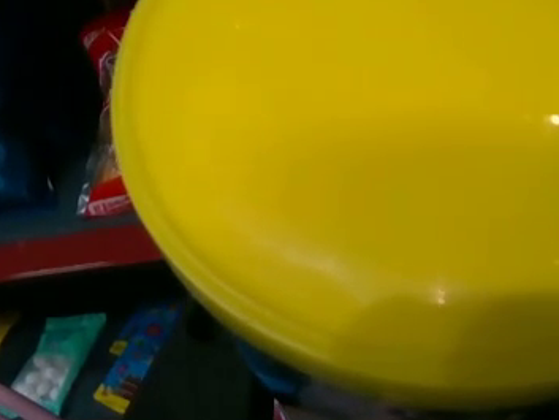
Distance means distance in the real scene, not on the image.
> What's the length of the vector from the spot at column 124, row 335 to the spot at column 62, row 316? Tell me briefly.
Looks like 19.7cm.
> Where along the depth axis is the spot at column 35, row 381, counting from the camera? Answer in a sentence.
The spot at column 35, row 381 sits about 99.2cm away.
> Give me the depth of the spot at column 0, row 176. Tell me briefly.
Around 63.9cm.
